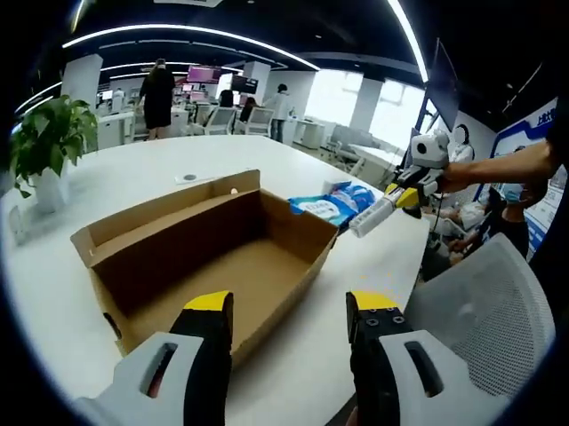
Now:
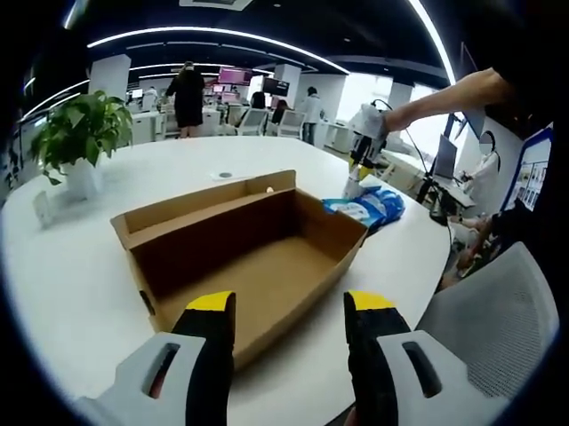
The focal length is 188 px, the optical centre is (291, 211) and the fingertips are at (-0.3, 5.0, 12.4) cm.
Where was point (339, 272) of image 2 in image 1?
[312, 274]
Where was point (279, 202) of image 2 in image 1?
[244, 204]
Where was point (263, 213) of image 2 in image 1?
[228, 216]
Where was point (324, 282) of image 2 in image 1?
[300, 285]
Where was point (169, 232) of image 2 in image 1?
[133, 243]
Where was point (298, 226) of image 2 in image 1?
[265, 228]
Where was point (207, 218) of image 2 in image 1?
[171, 226]
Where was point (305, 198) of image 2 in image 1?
[270, 199]
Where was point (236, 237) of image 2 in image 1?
[200, 244]
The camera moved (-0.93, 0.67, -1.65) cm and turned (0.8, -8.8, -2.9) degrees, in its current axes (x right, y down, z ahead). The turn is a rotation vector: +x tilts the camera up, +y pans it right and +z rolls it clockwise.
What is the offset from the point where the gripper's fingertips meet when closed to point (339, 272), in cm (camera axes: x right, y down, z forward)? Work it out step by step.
Match in image 1: (312, 274)
Lens distortion: small
With the camera's turn undone = (312, 274) rotated by (-0.8, 8.8, 2.9) degrees = (339, 281)
Disparity in y = 281 - 272 = 9 px, too small to triangulate
Depth ~ 24.2 cm
Right of the camera ~ 6.5 cm
Down from the camera ~ 8.4 cm
Offset = (right, down, depth) - fingertips = (6.5, 8.4, 24.2) - (-0.3, 5.0, 12.4) = (6.8, 3.4, 11.8) cm
Between the fingers? no
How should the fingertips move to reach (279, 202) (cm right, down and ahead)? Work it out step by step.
Match in image 1: (244, 204)
Lens distortion: small
With the camera's turn undone = (244, 204) rotated by (-0.8, 8.8, 2.9) degrees = (274, 205)
Disparity in x = 274 - 279 = -5 px, too small to triangulate
Depth ~ 32.4 cm
Right of the camera = (x - centre x) * depth / focal length = (279 - 291) * 32.4 / 188 = -2.1 cm
Down from the camera = (y - centre y) * depth / focal length = (202 - 211) * 32.4 / 188 = -1.6 cm
Offset = (right, down, depth) - fingertips = (-2.1, -1.6, 32.4) - (-0.3, 5.0, 12.4) = (-1.8, -6.6, 20.0) cm
Between the fingers? no
